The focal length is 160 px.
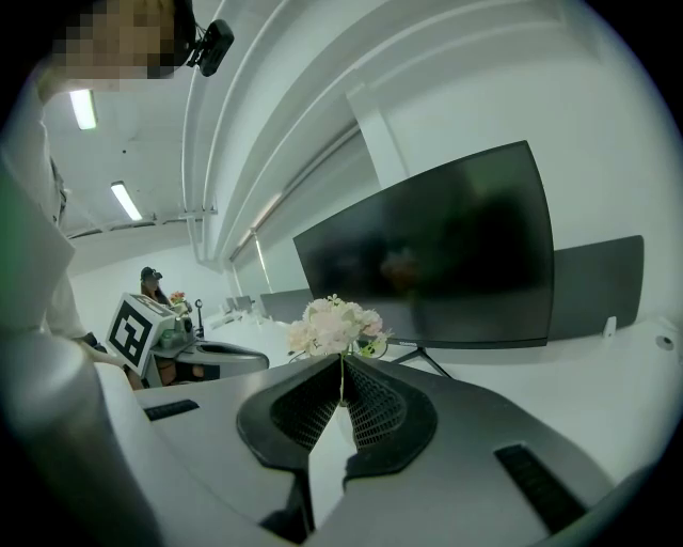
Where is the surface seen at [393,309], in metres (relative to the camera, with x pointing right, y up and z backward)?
(0.116, -0.084, -0.358)

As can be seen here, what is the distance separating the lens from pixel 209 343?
0.584 ft

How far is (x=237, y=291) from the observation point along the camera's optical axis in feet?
9.41

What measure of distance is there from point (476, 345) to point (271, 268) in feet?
5.66

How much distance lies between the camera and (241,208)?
142.2 centimetres

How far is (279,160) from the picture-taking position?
893 mm

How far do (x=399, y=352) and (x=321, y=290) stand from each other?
31.7 cm

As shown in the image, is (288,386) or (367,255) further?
(367,255)

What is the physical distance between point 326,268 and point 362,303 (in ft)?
0.47

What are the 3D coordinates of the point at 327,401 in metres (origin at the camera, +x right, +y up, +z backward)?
(-0.010, -0.078, -0.083)

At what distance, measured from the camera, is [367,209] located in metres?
0.33

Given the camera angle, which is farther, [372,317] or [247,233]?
[247,233]

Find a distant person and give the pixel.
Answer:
[155, 281]

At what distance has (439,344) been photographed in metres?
0.31

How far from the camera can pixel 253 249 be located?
6.253 feet

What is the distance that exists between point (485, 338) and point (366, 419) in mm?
316

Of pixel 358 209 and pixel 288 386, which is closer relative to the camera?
pixel 288 386

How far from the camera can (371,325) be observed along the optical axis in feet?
0.79
